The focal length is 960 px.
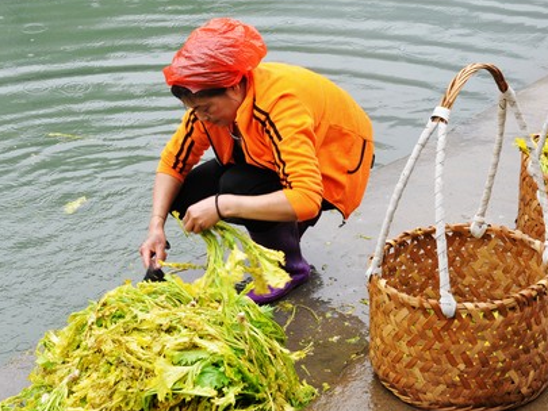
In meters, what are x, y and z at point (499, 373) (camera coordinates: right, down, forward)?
(0.65, 0.49, 2.81)

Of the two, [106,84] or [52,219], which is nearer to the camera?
[52,219]

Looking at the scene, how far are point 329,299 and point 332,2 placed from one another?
5.11 m

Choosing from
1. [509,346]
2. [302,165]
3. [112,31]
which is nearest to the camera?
[509,346]

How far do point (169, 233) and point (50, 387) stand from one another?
5.64ft

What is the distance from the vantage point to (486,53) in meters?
7.09

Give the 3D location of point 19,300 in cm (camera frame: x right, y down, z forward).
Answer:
(-110, 41, 411)

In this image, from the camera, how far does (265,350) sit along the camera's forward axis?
9.44 feet

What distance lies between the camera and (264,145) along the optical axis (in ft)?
11.2

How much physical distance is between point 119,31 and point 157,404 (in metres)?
5.32

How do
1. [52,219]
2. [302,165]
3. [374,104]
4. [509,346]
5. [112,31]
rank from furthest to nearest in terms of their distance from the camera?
[112,31] → [374,104] → [52,219] → [302,165] → [509,346]

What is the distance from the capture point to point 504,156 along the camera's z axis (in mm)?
4889

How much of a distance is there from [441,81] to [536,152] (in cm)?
344

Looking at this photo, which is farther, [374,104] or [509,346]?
[374,104]

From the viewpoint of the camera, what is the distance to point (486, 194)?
3132 mm

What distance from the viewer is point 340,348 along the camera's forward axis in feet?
10.9

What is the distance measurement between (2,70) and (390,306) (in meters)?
4.77

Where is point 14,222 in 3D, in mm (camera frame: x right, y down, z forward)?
(-1305, 85, 4780)

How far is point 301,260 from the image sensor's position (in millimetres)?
3765

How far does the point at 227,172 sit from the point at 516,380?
132 cm

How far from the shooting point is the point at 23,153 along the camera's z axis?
5.53 m

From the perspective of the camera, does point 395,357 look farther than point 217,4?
No

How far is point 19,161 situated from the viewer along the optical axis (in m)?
5.44
